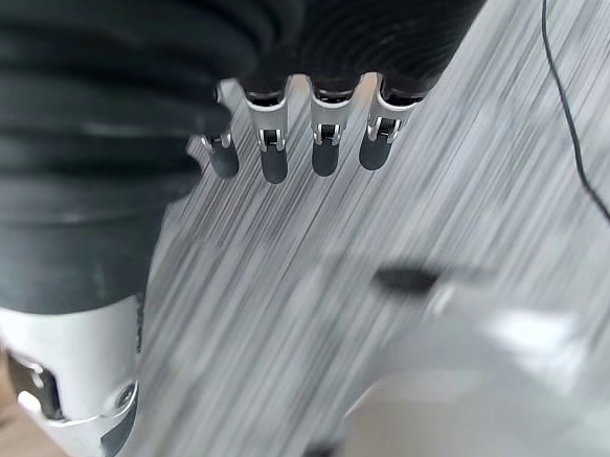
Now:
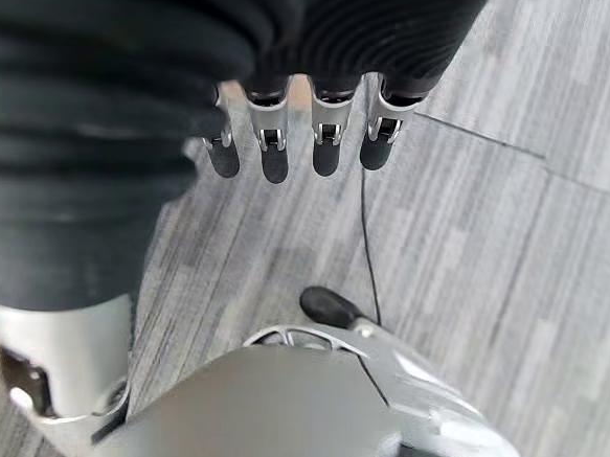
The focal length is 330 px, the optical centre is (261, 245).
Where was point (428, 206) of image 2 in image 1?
[524, 207]
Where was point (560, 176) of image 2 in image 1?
out of view
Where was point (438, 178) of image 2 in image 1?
[539, 178]
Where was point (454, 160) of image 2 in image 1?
[560, 160]
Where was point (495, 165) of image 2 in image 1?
[608, 169]
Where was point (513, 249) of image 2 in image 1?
out of view
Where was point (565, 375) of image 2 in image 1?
out of view
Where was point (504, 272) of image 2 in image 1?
[607, 288]
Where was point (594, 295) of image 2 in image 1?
out of view
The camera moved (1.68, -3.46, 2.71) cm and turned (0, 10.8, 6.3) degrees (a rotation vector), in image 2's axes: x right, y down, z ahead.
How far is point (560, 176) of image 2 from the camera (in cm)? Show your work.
Same point in image 1: out of view, so can't triangulate
Estimated depth ≈ 59.2 cm
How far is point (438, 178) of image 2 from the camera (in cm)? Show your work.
Same point in image 1: (539, 178)
Lens distortion: small
With the camera's turn undone = (539, 178) rotated by (0, -10.8, -6.3) degrees = (439, 163)
Disparity in y = 163 - 178 = -15 px
Pixels from centre = 163 - 245 = -82 px
Depth = (focal length × move down - pixels from centre × move ahead) / disparity = (330 × (-3.46) - (-82) × 2.71) / (-15) = (-1141.8 - (-222.22)) / (-15) = -919.58 / (-15) = 61.3 cm
